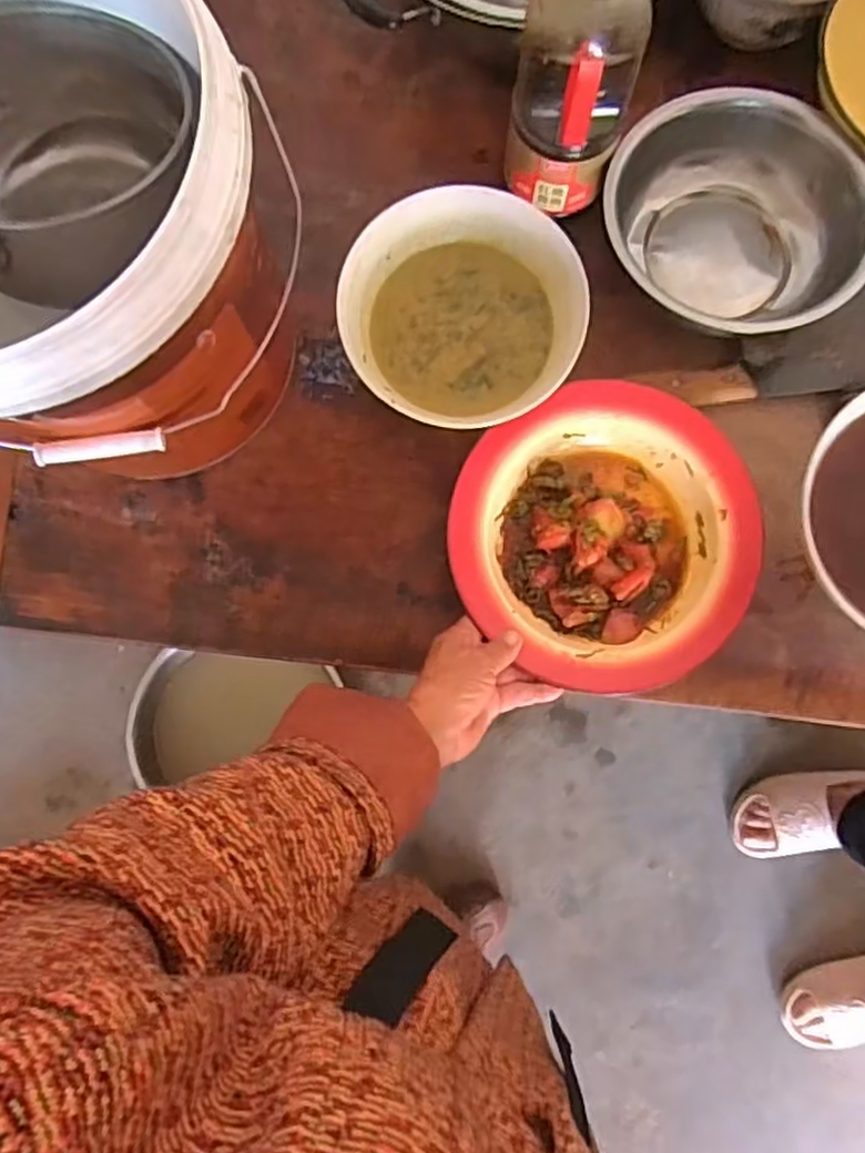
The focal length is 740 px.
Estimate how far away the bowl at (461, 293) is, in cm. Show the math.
Edge pixels: (335, 307), (589, 307)
True span: about 18.9 cm
Span in pixels = 589 - 335 = 254 px
Distance from the camera = focal length * true span / span in pixels = 740 * 18.9 / 254 = 55.1 cm
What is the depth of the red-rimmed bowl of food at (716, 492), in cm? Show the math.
Edge pixels: (446, 536), (763, 536)
True span: about 24.2 cm
Span in pixels = 763 - 446 = 317 px
Distance from the camera = focal length * true span / span in pixels = 740 * 24.2 / 317 = 56.5 cm
